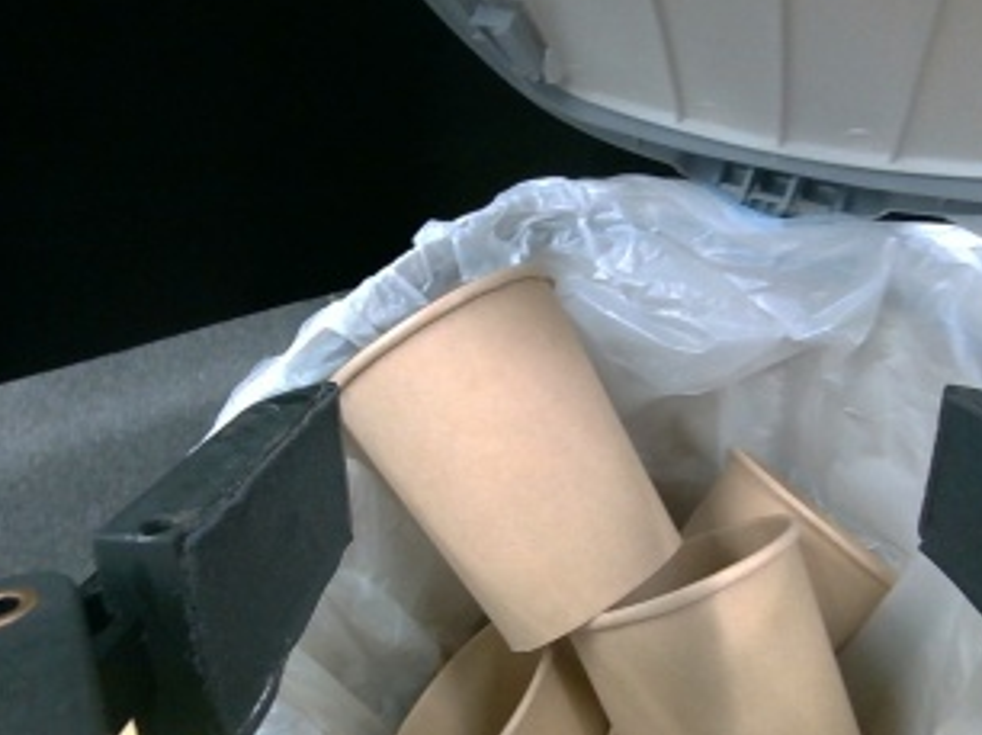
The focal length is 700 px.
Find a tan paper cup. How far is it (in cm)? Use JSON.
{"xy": [707, 656], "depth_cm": 15.5}
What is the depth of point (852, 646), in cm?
20.6
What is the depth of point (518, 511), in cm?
16.2
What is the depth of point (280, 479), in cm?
7.6
